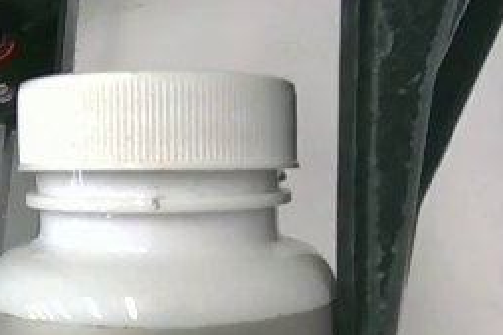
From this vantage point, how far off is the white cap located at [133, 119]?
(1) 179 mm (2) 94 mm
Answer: 2
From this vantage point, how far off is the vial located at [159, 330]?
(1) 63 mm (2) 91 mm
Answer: 2
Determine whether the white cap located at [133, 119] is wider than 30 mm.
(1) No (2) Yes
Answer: 1
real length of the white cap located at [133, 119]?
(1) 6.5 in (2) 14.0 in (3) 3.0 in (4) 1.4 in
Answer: 4
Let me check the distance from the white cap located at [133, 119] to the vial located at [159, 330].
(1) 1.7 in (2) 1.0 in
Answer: 2
